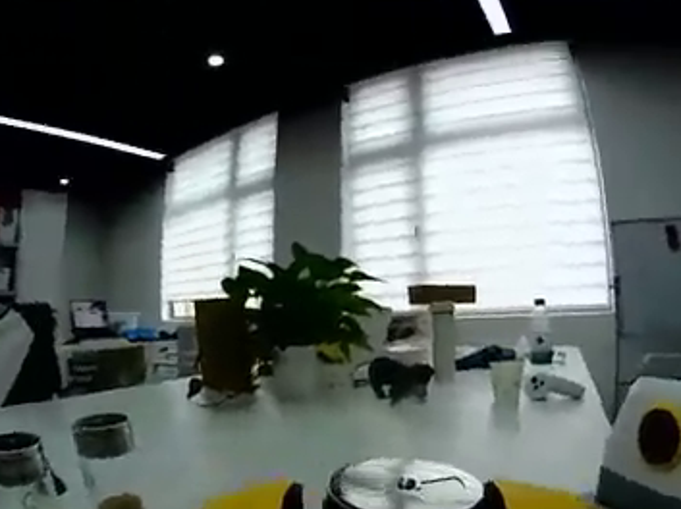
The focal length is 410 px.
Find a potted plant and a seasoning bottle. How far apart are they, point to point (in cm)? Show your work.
Potted plant: at (303, 305), depth ≈ 91.7 cm
Seasoning bottle: at (103, 434), depth ≈ 24.7 cm
Offset across the image ≈ 10.4 cm
Depth offset = 91.7 - 24.7 = 67.0 cm
Total distance = √(offset across the image² + depth offset²) = √(10.4² + 67.0²) = 67.8 cm
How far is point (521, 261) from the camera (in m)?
2.308
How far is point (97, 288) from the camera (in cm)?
417.2
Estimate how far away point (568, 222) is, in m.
2.176
